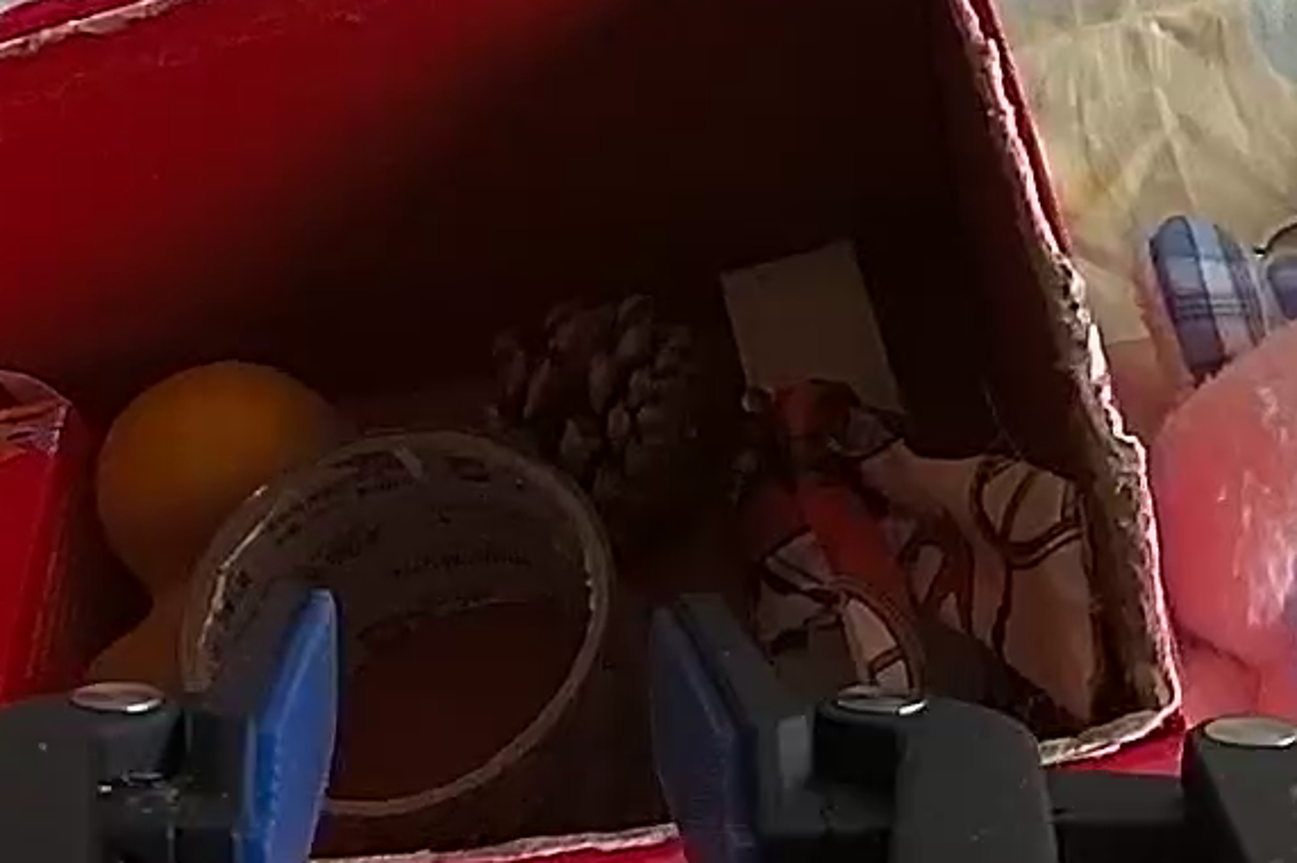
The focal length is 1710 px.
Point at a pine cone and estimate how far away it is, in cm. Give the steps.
Location: (612, 389)
Edge pixels: (541, 325), (712, 485)
Size in the image = √((712 - 541)² + (485 - 325)²) = 234 px
True size ≈ 4.7 cm
Distance = focal length · true size / size in the image = 1710 · 4.7 / 234 = 34.3 cm
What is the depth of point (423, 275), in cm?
38.1
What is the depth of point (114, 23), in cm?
33.5
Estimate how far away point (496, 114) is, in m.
0.351
